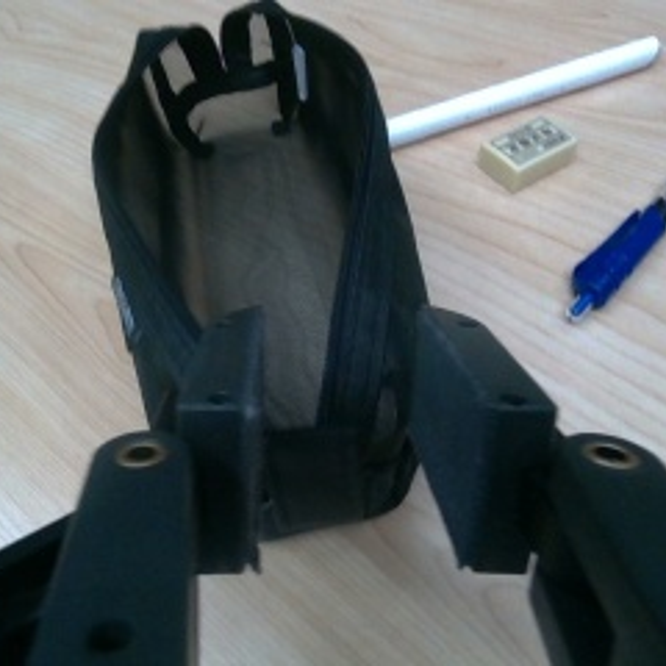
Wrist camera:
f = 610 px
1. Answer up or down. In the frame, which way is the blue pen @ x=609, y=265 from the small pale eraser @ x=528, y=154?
Down.
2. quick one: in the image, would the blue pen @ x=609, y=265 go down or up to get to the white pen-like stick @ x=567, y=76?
Up.
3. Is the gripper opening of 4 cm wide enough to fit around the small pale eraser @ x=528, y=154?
Yes.
